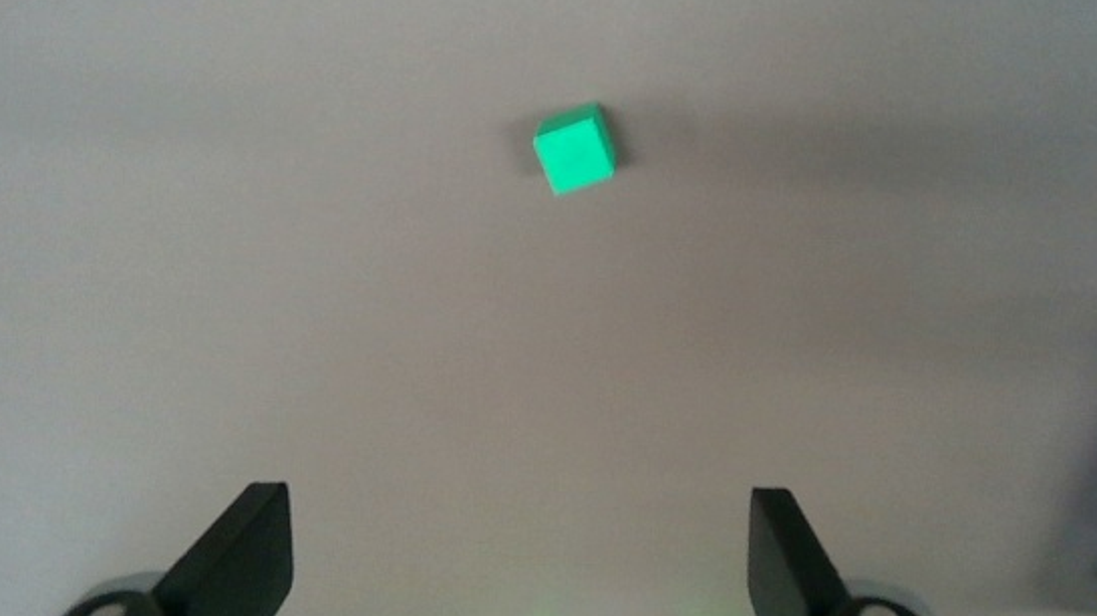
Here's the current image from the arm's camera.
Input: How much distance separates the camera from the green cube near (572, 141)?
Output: 428 mm
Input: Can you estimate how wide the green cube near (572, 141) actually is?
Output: 39 mm
